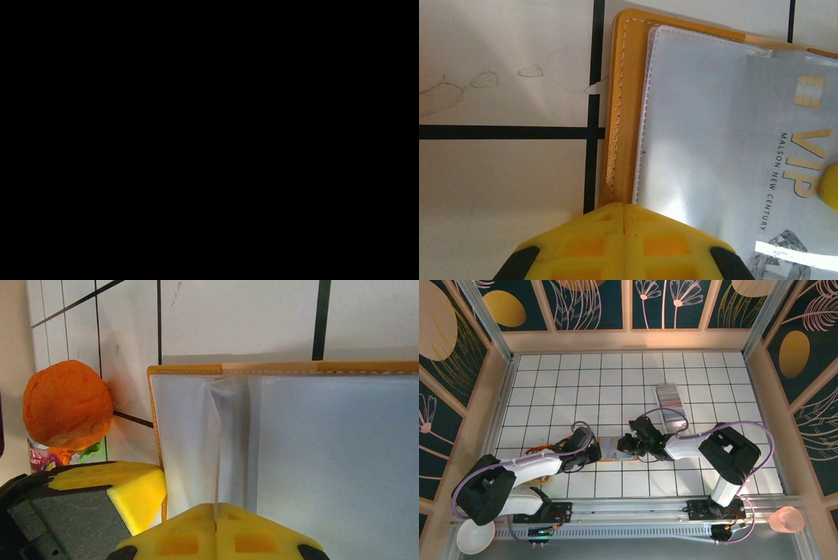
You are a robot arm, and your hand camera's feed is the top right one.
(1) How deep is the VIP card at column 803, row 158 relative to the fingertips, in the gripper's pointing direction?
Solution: 1 inch
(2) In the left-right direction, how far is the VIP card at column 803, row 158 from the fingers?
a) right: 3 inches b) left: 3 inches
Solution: a
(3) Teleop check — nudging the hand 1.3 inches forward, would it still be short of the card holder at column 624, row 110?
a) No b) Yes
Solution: a
